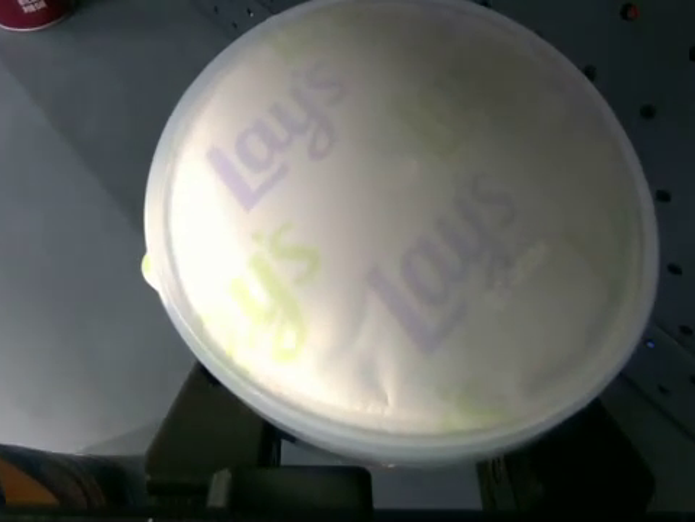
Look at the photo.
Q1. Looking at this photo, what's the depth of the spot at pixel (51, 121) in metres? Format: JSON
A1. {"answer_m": 0.313}

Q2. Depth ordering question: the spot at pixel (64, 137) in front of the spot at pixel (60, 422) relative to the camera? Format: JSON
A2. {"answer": false}

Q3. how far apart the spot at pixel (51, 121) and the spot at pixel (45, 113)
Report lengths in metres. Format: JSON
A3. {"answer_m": 0.009}

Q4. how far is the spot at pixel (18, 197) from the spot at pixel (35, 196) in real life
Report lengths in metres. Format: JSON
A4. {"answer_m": 0.010}

